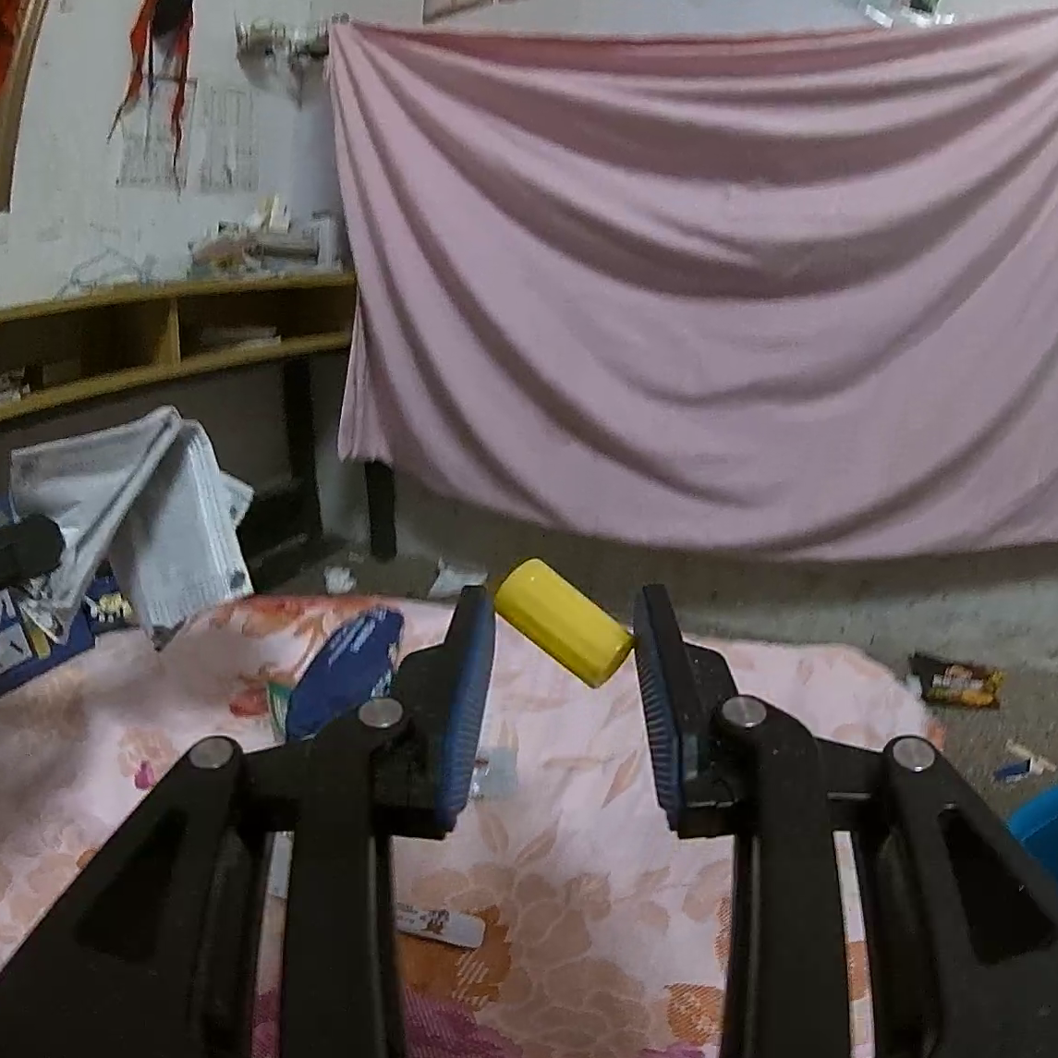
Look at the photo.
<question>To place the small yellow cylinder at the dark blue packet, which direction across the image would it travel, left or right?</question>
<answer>Left</answer>
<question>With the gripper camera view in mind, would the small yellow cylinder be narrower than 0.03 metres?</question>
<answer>Yes</answer>
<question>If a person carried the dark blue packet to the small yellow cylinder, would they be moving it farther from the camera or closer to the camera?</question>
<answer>Closer</answer>
